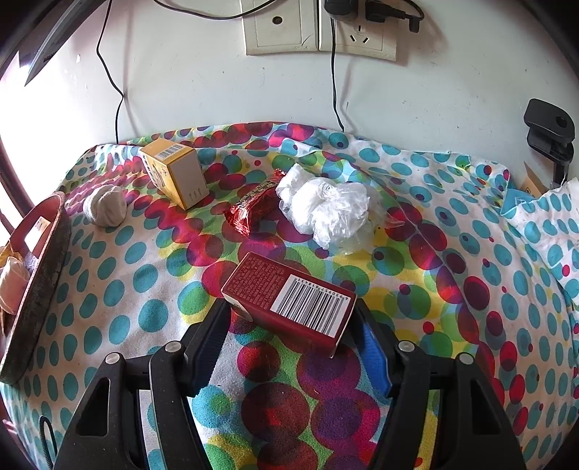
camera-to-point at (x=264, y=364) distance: 10.5 centimeters
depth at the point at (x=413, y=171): 21.2 centimeters
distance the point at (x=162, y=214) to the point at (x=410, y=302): 22.0 centimeters
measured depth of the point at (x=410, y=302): 12.2 centimeters
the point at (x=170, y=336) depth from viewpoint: 11.6 centimeters
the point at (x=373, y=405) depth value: 8.7 centimeters
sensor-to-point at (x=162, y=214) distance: 18.8 centimeters
